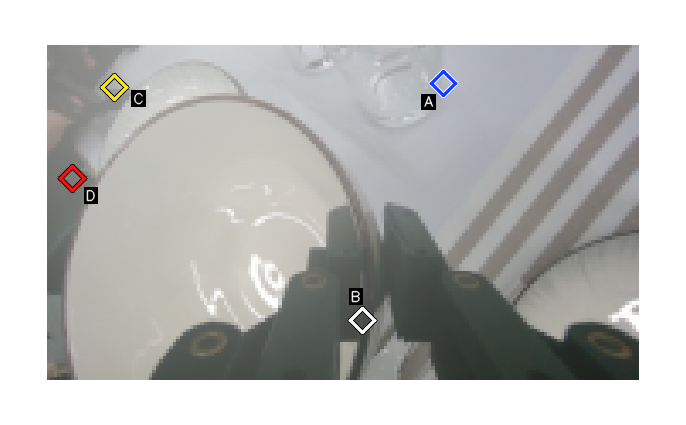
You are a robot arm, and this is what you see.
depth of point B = 7.6 cm.
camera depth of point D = 39.9 cm.
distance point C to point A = 40.5 cm.
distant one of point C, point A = Point C.
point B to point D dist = 48.2 cm.
